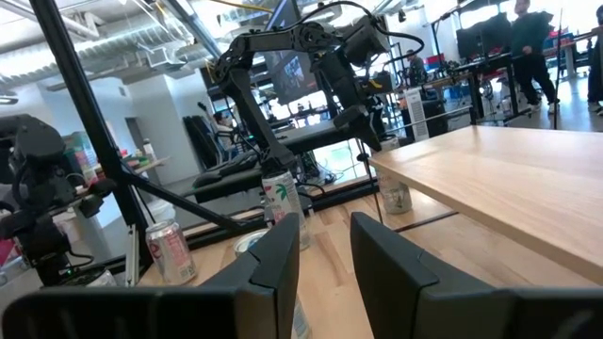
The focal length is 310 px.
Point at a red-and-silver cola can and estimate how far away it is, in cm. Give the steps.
Pixel: (166, 241)
Edge pixels: (154, 259), (187, 247)
Size in the image = √((187 - 154)² + (259 - 247)²) = 35 px
Real size ≈ 6.3 cm
Distance = focal length · real size / size in the image = 310 · 6.3 / 35 = 55.8 cm
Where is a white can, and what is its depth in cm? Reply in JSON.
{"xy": [394, 191], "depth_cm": 60.9}
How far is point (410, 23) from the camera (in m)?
4.712
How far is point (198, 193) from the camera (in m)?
1.212
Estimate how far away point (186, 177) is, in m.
5.009
